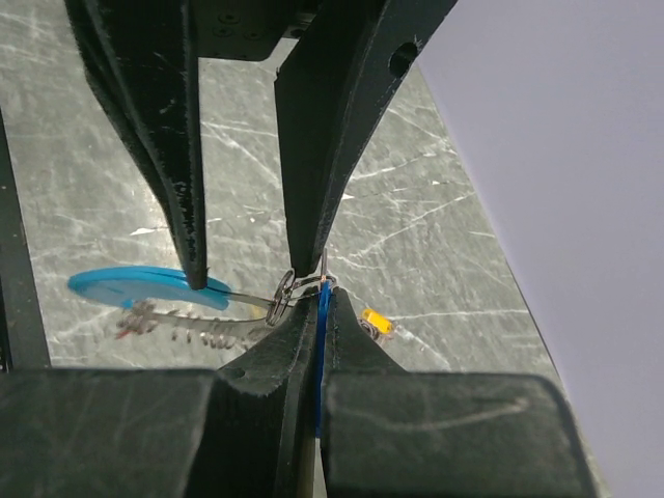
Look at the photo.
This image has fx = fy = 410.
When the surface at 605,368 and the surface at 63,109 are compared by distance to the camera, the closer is the surface at 63,109.
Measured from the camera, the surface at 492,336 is 684 millimeters away.
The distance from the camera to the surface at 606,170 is 598 millimeters.
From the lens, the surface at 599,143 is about 599 millimeters away.
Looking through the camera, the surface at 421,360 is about 608 millimeters away.
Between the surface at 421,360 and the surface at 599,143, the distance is 416 millimeters.
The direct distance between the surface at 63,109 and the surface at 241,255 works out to 286 millimeters.
